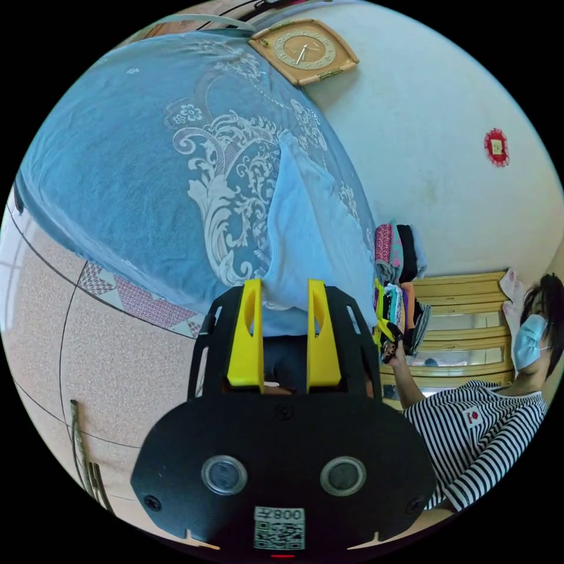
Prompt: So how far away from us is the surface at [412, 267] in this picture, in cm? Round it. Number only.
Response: 121

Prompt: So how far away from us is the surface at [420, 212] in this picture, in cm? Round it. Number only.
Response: 126

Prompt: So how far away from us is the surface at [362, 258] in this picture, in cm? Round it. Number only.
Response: 93

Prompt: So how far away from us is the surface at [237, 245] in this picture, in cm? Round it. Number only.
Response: 28

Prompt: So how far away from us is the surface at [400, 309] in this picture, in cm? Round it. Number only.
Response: 114

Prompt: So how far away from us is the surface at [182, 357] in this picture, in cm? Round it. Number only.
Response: 84

